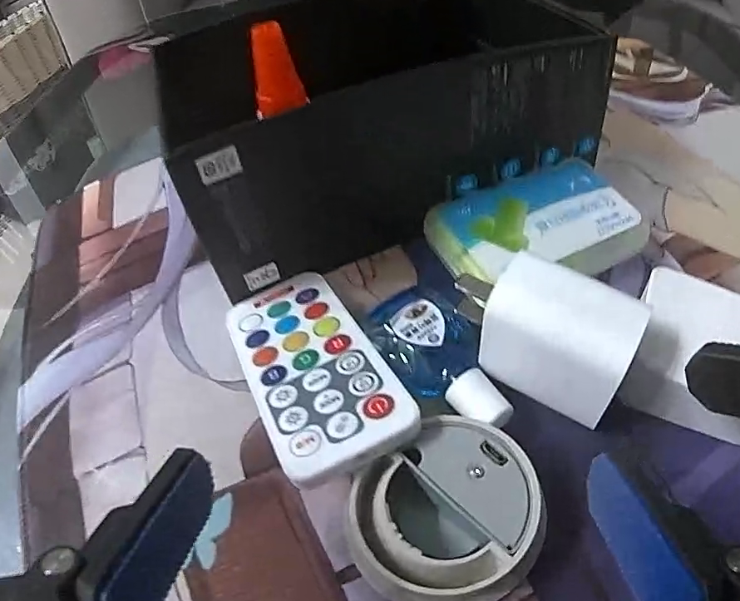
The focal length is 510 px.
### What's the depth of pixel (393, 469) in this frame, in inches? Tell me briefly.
The camera is separated from pixel (393, 469) by 4.9 in.

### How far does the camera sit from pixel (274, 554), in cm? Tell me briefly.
Pixel (274, 554) lies at roughly 13.1 cm from the camera.

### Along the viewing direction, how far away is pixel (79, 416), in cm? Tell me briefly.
Relative to the camera, pixel (79, 416) sits at a depth of 16.8 cm.

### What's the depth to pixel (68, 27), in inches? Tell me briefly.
Relative to the camera, pixel (68, 27) sits at a depth of 25.0 in.

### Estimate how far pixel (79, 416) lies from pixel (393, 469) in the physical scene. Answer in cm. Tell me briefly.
From pixel (393, 469) to pixel (79, 416) it is 12.4 cm.

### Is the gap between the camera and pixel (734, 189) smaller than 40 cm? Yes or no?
Yes

